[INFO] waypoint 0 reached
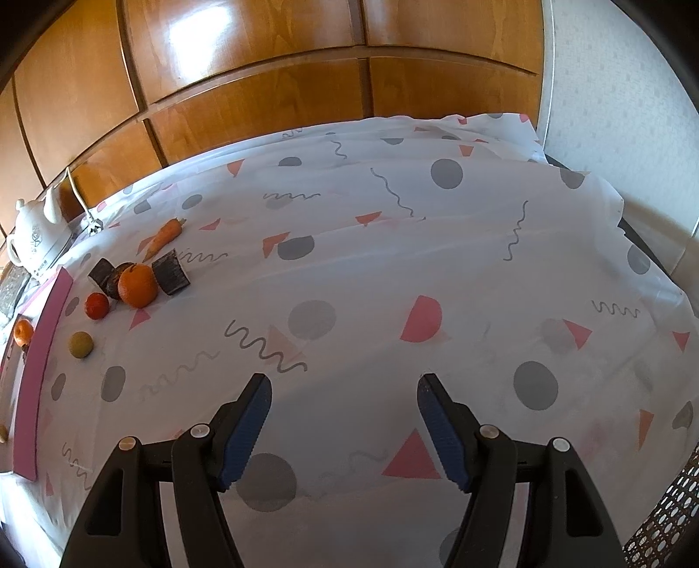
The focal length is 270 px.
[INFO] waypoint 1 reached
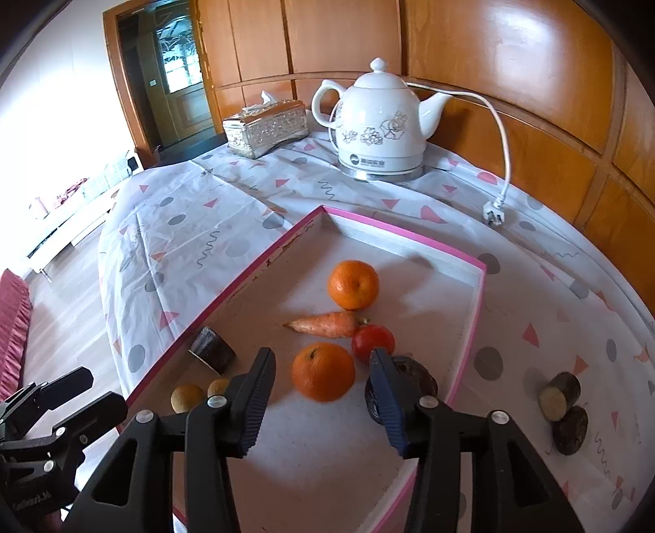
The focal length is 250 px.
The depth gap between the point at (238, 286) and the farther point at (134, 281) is 5 cm.
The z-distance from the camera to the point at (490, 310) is 20 cm.
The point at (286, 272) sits 24 cm from the camera.
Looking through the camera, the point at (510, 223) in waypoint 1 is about 28 cm away.
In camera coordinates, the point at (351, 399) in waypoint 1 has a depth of 16 cm.
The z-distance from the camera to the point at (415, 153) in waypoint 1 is 33 cm.
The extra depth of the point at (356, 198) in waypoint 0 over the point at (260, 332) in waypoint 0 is 9 cm.
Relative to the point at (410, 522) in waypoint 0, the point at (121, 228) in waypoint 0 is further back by 20 cm.
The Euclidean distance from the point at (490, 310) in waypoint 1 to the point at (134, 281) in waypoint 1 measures 41 cm.
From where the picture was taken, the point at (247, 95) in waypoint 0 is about 32 cm away.
